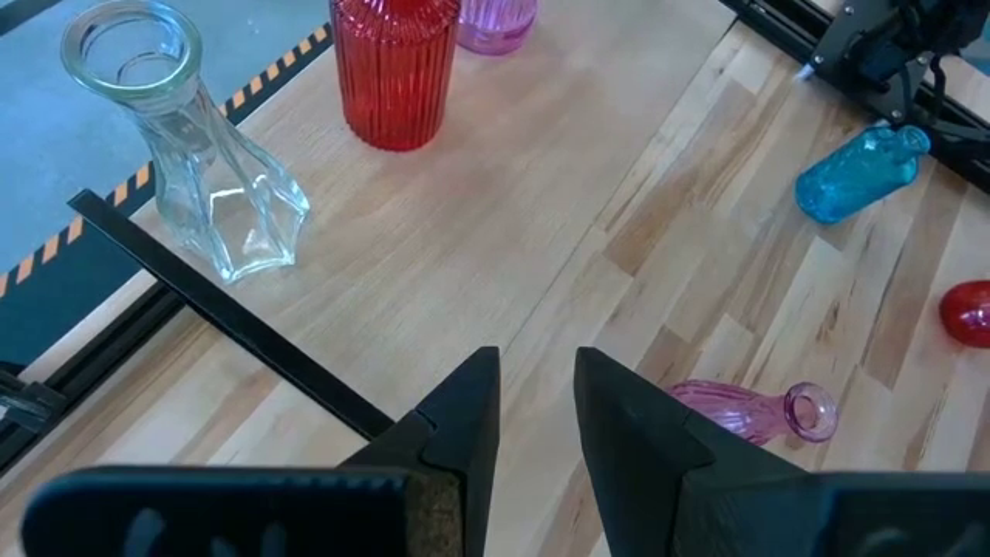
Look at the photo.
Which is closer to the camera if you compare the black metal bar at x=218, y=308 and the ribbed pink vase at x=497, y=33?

The black metal bar.

